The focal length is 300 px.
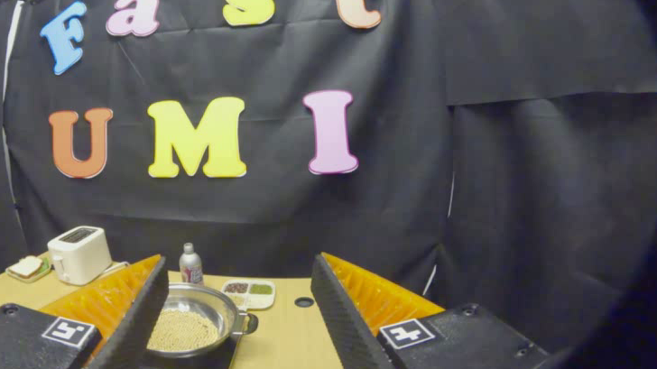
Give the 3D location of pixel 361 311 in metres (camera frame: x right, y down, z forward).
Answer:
(0.017, 0.057, 0.108)

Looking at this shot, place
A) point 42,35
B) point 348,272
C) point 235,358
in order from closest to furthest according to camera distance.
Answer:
point 348,272 → point 235,358 → point 42,35

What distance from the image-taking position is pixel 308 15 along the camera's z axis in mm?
950

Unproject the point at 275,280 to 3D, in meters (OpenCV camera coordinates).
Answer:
(-0.150, 0.353, 0.893)

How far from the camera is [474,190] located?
904 mm

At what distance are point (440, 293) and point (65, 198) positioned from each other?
158.4 cm

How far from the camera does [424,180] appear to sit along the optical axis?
3.399 ft

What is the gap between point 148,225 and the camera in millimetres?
927

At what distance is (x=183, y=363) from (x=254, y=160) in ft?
2.461

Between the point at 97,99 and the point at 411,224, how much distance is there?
1.332m

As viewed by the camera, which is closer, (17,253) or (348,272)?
(348,272)

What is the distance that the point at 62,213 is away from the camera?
848mm

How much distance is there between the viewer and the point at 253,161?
0.973 m

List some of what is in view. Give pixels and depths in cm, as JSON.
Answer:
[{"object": "small plate", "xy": [28, 267], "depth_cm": 55.0}, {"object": "bottle", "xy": [191, 263], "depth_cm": 72.1}, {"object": "condiment tray", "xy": [248, 291], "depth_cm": 79.9}, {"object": "white toaster", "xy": [78, 253], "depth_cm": 62.6}, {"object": "steel pot", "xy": [193, 323], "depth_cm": 54.9}]

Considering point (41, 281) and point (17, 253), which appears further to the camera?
point (17, 253)

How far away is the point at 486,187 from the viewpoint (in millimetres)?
855

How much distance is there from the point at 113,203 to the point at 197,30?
0.850 metres

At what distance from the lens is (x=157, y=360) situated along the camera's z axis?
39.4 centimetres
